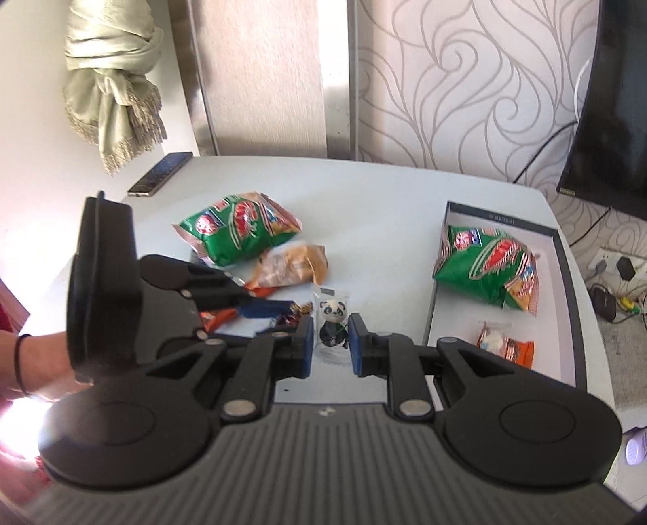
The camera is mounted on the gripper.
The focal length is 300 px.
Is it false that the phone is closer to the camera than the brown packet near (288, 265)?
yes
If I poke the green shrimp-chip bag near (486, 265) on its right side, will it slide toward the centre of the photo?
yes
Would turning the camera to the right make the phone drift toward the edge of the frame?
yes
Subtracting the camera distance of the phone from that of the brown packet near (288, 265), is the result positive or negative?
negative
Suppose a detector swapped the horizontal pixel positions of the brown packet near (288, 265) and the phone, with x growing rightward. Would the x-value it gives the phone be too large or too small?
too large
